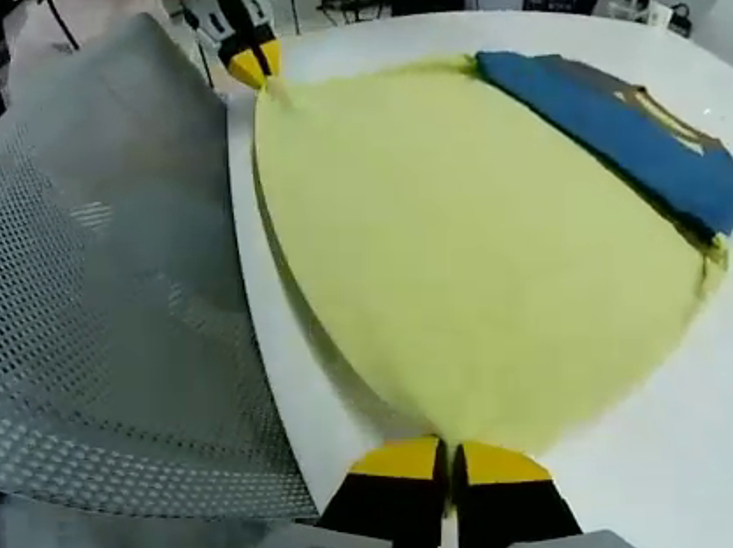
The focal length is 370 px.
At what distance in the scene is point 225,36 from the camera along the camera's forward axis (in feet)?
0.904

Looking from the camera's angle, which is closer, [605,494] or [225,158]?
[605,494]

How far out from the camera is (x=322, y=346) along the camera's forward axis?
0.586 feet

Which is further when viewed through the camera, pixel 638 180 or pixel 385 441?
pixel 638 180

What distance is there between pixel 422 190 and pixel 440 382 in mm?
127

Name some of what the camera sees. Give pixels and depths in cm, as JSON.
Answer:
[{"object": "yellow garment", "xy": [475, 234], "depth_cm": 20.2}]

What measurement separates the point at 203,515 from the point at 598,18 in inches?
41.30

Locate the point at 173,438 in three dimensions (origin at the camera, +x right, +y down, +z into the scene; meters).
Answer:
(-0.077, 0.061, 0.118)

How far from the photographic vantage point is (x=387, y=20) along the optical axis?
0.538m

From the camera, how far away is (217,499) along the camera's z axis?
4.29 inches

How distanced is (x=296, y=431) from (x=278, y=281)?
85 mm

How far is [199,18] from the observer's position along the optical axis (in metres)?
0.259

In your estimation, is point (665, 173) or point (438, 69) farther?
point (438, 69)

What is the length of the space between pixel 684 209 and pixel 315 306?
0.259 m

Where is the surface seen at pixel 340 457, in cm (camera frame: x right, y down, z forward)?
(-1.4, 7.7, 14.4)

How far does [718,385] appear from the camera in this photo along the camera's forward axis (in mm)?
124

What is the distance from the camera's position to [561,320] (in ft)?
0.528

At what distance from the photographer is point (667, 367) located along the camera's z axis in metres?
0.139
